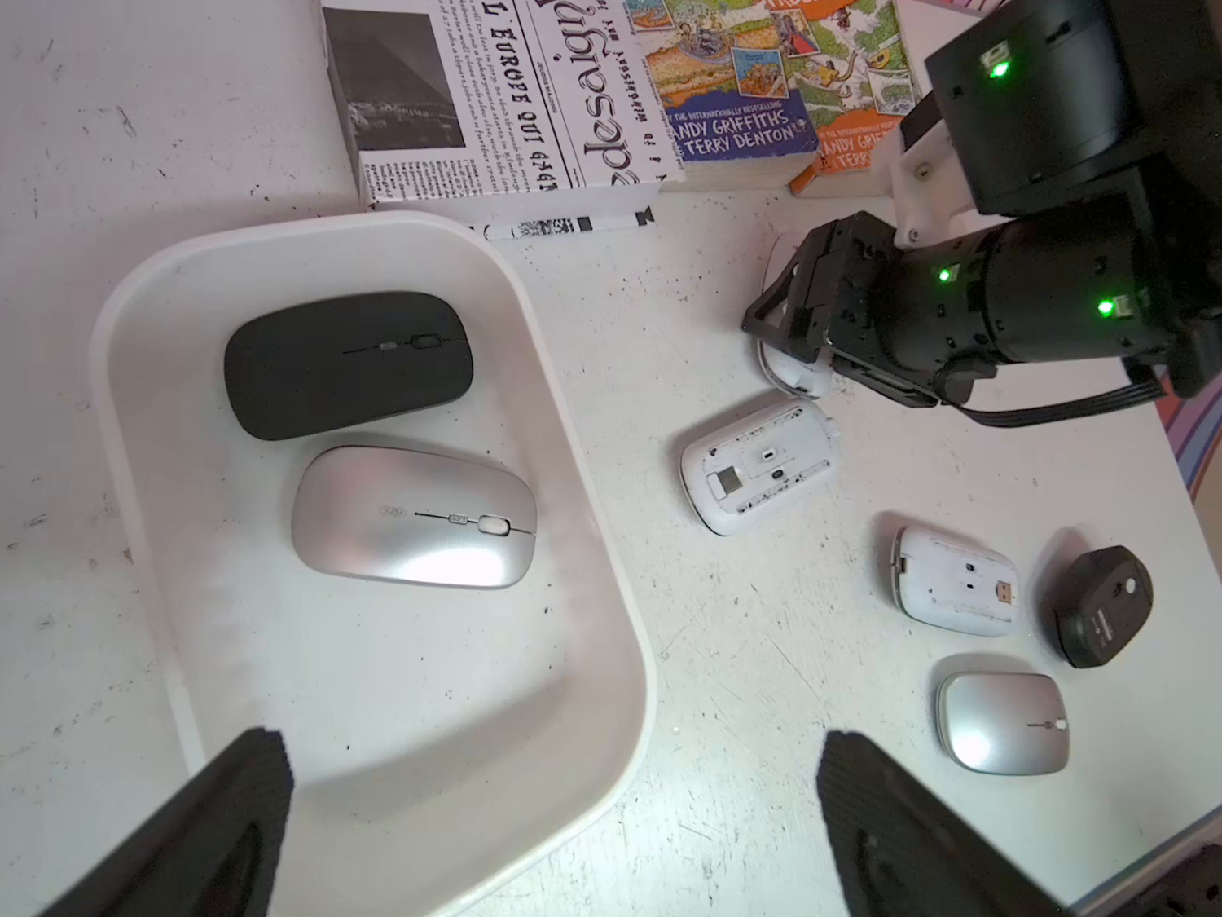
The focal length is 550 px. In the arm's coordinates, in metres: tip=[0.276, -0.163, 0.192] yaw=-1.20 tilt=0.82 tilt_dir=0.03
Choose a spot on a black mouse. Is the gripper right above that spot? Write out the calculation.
Black mouse: at (337, 363)
Where the gripper would land: (442, 679)
Gap right in the picture ≈ -0.059 m
Gap up in the picture ≈ 0.133 m
Picture right, in the arm's axes = (cos(yaw), sin(yaw)) = (cos(-1.20), sin(-1.20)) = (0.362, -0.932)
Picture up, in the arm's axes = (-sin(yaw), cos(yaw)) = (0.932, 0.362)
Move = gap right × picture right + gap up × picture up = -0.059 × (0.362, -0.932) + 0.133 × (0.932, 0.362) = (0.103, 0.103) m
Target = tip + move = (0.276, -0.163) + (0.103, 0.103) = (0.379, -0.060) m
Distance to move = √(0.103² + 0.103²) = 0.146 m
Lined up (within 0.02 m)? 0.146 ≥ 0.02, so no
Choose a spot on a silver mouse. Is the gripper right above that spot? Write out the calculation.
Silver mouse: at (397, 515)
Where the gripper would land: (442, 679)
Gap right in the picture ≈ -0.026 m
Gap up in the picture ≈ 0.067 m
Picture right, in the arm's axes = (cos(yaw), sin(yaw)) = (cos(-1.20), sin(-1.20)) = (0.362, -0.932)
Picture up, in the arm's axes = (-sin(yaw), cos(yaw)) = (0.932, 0.362)
Move = gap right × picture right + gap up × picture up = -0.026 × (0.362, -0.932) + 0.067 × (0.932, 0.362) = (0.053, 0.048) m
Target = tip + move = (0.276, -0.163) + (0.053, 0.048) = (0.329, -0.115) m
Distance to move = √(0.053² + 0.048²) = 0.072 m
Lined up (within 0.02 m)? 0.072 ≥ 0.02, so no
